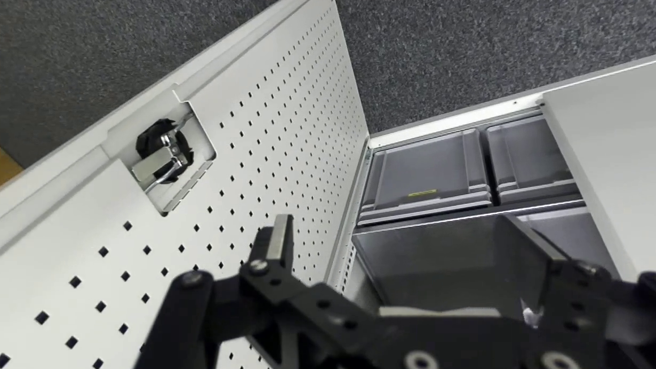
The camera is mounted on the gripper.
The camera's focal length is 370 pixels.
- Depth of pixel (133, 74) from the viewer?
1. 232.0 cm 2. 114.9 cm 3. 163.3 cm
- 3
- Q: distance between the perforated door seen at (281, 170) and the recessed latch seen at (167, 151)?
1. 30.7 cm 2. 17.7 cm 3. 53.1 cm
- 1
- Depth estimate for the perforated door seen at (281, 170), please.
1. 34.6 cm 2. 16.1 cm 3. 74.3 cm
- 3
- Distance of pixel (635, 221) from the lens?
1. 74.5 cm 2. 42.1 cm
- 1
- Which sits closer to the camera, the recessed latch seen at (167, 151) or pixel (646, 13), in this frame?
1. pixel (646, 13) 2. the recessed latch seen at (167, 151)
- 2
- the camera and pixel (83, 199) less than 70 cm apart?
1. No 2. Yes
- 2
